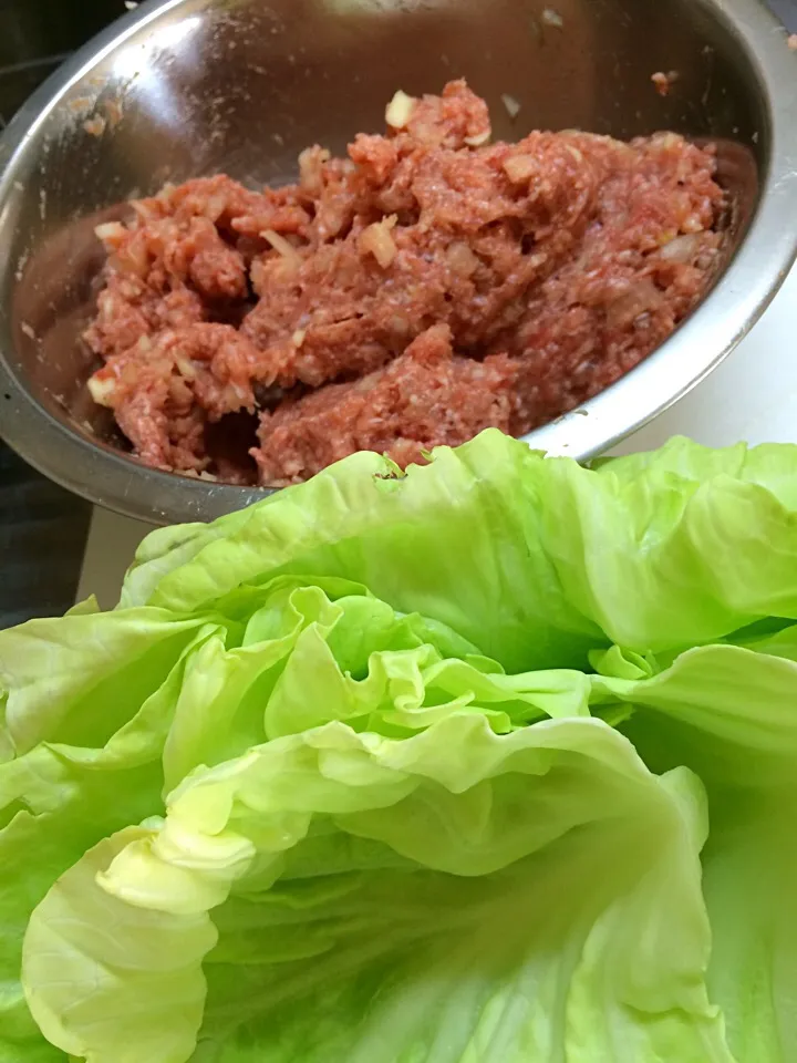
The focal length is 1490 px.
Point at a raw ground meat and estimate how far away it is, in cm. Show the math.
Pixel: (395, 293)
Endpoints: (90, 382), (723, 205)
Size in the image = √((723 − 90)² + (382 − 205)²) = 657 px
True size ≈ 18.0 cm
Depth = focal length × true size ÷ size in the image = 1490 × 18.0 ÷ 657 = 40.8 cm
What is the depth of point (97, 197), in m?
0.461
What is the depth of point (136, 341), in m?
0.435
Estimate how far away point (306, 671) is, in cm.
26.6
